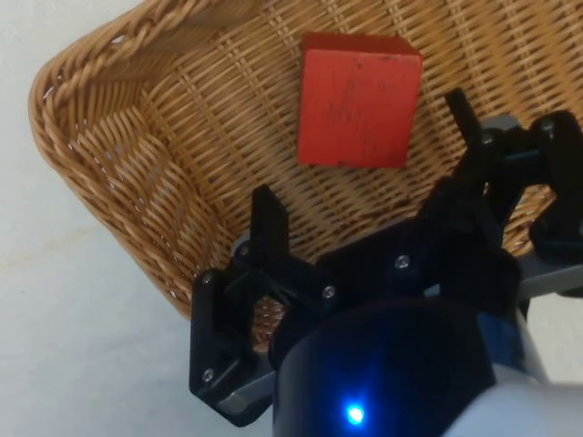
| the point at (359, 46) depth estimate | 24 centimeters |
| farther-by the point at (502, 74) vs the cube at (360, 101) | 4 centimeters |
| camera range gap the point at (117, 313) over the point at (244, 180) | 6 centimeters |
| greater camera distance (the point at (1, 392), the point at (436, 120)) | the point at (1, 392) |
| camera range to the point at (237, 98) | 29 centimeters |
